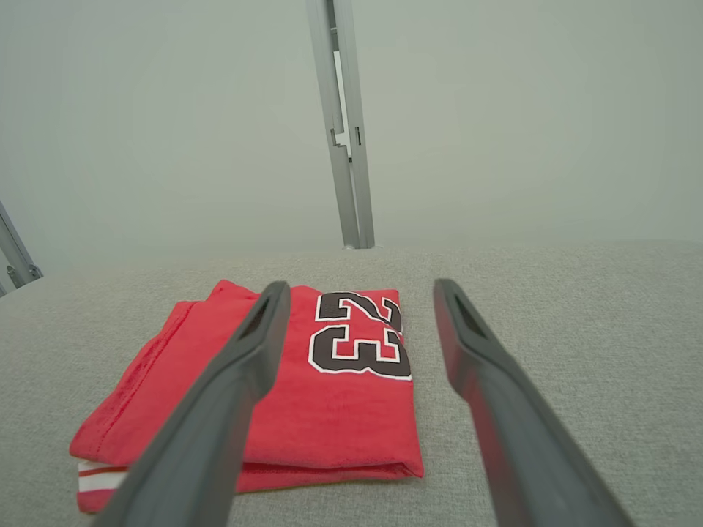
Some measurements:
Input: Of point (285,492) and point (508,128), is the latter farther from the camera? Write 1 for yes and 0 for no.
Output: 1
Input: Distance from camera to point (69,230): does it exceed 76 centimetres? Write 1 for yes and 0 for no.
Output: 1
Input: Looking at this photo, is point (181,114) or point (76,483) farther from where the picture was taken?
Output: Point (181,114)
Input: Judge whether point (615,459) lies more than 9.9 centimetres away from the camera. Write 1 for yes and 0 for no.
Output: 1
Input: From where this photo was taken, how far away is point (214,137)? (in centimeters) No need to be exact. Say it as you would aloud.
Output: Eighty centimetres
